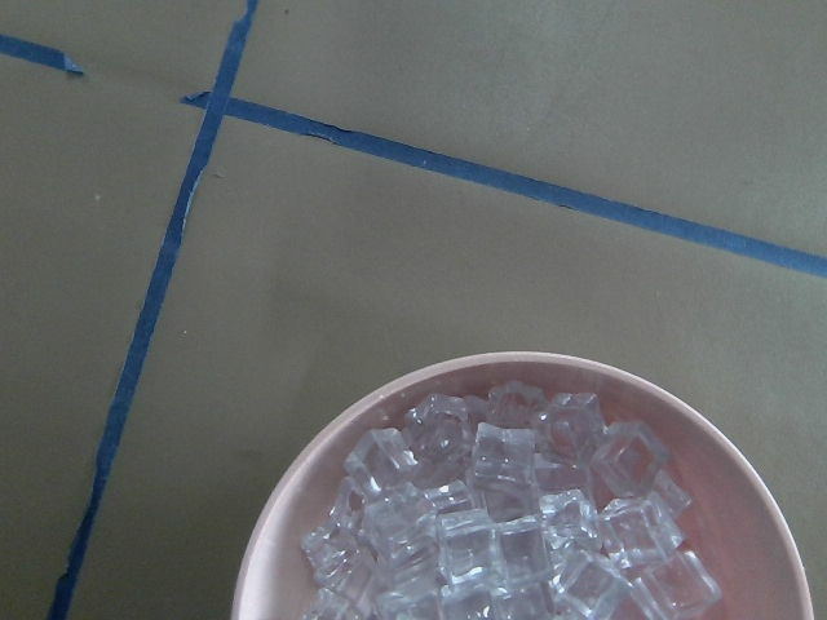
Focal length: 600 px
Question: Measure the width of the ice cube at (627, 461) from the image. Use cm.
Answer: 2.5 centimetres

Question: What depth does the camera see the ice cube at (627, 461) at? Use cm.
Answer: 24.9 centimetres

